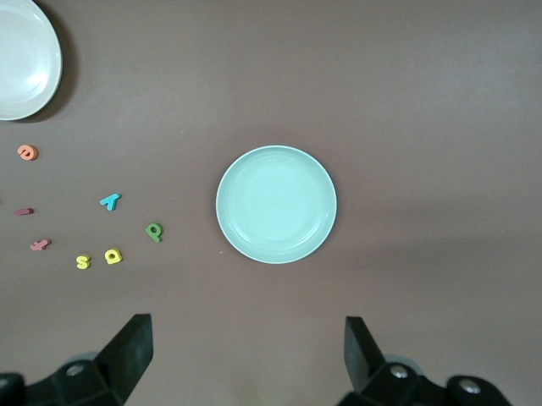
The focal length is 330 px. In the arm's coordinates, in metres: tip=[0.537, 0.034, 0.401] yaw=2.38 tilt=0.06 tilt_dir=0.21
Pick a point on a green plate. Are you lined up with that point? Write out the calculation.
Green plate: at (275, 204)
Spot straight below the gripper: (272, 201)
Offset right in the picture ≈ 0.007 m
Offset up in the picture ≈ -0.006 m
Picture right, in the arm's axes = (cos(yaw), sin(yaw)) = (cos(2.38), sin(2.38)) = (-0.724, 0.690)
Picture up, in the arm's axes = (-sin(yaw), cos(yaw)) = (-0.690, -0.724)
Move = offset right × picture right + offset up × picture up = 0.007 × (-0.724, 0.690) + (-0.006) × (-0.690, -0.724) = (-0.001, 0.009) m
New position = tip + move = (0.537, 0.034) + (-0.001, 0.009) = (0.536, 0.043) m
Distance to move = √((-0.001)² + 0.009²) = 0.009 m
Lined up (within 0.02 m)? 0.009 < 0.02, so yes
